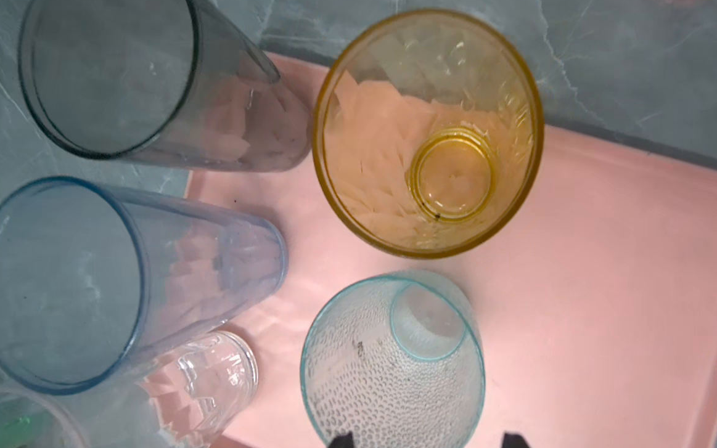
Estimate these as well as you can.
nearer the camera, point 547,429 or point 69,70: Point 69,70.
nearer the camera, point 219,110 or point 643,225: Point 219,110.
nearer the camera, point 543,332 or point 155,318: Point 155,318.
depth at point 428,180: 283mm.
dist point 155,318 to point 547,429: 237mm.
